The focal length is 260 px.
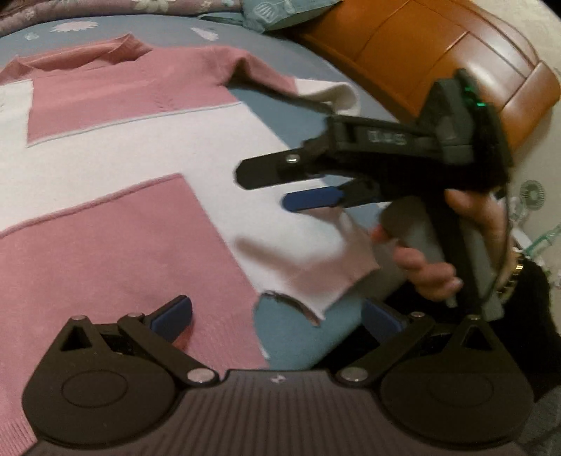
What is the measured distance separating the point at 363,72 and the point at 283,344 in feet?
3.101

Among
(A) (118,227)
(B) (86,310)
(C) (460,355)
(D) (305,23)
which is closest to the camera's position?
(C) (460,355)

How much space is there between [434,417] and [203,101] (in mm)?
365

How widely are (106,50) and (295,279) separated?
0.413 m

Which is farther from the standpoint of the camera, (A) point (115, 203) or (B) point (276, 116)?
(B) point (276, 116)

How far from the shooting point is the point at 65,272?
0.441 ft

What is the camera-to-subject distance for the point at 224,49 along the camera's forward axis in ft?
1.057

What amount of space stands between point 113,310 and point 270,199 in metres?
0.175

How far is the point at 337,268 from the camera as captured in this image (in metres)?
0.245

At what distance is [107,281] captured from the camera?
0.147 m

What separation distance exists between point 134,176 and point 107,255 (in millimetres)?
82

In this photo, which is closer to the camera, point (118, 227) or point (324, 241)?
point (118, 227)

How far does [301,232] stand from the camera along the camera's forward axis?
0.250 m

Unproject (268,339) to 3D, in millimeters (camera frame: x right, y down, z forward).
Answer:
(-6, 74, 181)

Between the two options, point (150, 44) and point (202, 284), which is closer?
point (202, 284)

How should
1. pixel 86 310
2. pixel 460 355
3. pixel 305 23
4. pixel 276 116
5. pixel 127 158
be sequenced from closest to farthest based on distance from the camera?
1. pixel 460 355
2. pixel 86 310
3. pixel 127 158
4. pixel 276 116
5. pixel 305 23

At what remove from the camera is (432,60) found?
595mm

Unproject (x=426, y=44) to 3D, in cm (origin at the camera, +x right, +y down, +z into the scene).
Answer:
(49.7, -64.1, 58.5)

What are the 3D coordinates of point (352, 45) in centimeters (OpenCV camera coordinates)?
(28.6, -72.1, 76.2)

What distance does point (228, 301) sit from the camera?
7.10 inches

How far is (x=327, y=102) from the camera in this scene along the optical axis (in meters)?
0.440

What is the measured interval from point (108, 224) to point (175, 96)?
0.678ft

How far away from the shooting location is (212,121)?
0.289 meters
